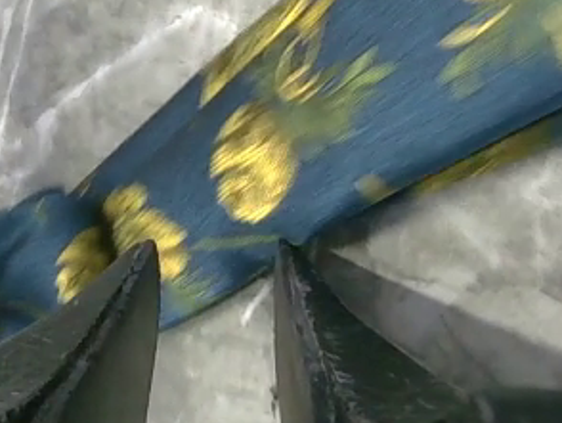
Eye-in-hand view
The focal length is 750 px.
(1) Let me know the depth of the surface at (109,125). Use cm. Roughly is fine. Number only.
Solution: 20
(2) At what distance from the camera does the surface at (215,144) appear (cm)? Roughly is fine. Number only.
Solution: 15
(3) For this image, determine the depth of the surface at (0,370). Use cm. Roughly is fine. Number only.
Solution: 8
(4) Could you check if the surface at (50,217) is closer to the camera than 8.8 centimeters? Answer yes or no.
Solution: No.
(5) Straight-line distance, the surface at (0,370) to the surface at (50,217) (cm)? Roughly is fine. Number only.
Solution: 10
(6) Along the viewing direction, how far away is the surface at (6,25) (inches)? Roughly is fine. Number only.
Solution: 9
